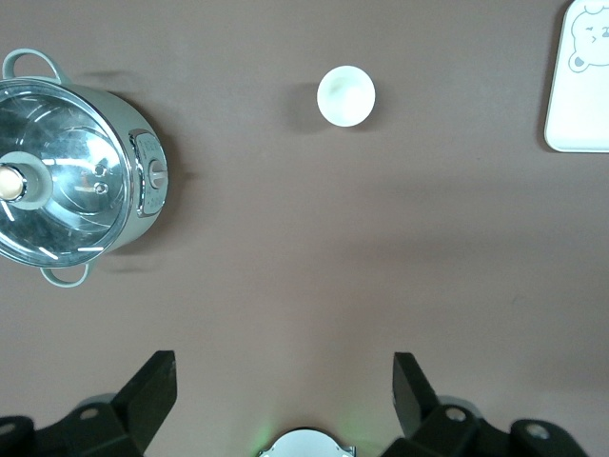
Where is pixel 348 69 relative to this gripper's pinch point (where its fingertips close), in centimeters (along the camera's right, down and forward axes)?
(6.5, -27.8, 32.3)

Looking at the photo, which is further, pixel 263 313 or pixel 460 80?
pixel 263 313

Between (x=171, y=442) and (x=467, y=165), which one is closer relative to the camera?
(x=467, y=165)

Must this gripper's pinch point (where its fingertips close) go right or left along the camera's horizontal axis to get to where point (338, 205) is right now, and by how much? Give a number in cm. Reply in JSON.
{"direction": "right", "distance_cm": 6.1}

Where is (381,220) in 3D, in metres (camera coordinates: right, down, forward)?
(0.122, -0.020, 0.611)

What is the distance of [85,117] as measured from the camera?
1.657ft

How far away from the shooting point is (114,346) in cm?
67.5

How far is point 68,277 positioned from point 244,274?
307mm

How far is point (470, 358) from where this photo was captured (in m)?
0.67

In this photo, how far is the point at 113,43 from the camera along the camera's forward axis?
1.816ft

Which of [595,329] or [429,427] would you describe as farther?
[595,329]

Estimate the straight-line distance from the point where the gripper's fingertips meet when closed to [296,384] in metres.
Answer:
0.57

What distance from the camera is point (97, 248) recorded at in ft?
1.62

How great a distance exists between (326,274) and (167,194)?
297 mm

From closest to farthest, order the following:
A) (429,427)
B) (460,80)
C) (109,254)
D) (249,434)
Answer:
(429,427), (460,80), (109,254), (249,434)

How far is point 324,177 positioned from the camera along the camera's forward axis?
59.7 centimetres

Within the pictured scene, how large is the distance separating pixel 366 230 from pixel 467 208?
6.65 inches

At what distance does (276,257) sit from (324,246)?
0.08m

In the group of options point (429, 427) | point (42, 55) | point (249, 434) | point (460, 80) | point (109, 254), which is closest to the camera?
point (429, 427)

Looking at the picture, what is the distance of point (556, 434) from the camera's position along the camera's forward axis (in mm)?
94

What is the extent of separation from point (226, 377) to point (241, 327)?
0.11m

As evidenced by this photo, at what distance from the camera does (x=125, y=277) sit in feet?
2.11

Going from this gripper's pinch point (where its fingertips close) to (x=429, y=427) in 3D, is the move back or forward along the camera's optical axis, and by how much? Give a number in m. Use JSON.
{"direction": "back", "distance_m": 0.064}

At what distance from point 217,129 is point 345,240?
0.27m

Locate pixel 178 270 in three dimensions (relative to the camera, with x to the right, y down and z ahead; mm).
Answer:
(-224, 66, 638)

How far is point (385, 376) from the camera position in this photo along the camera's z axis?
0.68 metres

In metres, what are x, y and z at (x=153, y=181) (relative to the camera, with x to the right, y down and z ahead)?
(-0.210, -0.070, 0.503)
